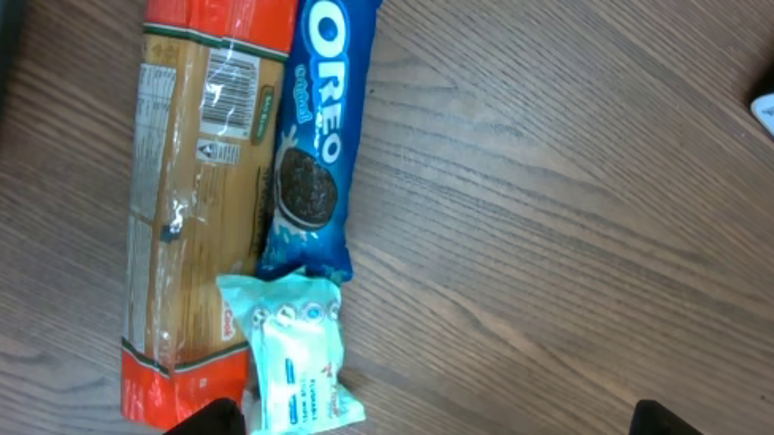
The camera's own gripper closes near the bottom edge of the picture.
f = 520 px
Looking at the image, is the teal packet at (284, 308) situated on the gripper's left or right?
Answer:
left
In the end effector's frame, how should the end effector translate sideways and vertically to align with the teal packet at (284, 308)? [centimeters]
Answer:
8.4 left and 9.4 down
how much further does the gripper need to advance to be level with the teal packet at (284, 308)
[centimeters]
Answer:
18.4
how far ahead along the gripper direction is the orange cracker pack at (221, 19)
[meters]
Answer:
0.212
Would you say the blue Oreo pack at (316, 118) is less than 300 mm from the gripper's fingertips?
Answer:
yes
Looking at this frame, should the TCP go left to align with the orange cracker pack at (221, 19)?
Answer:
yes
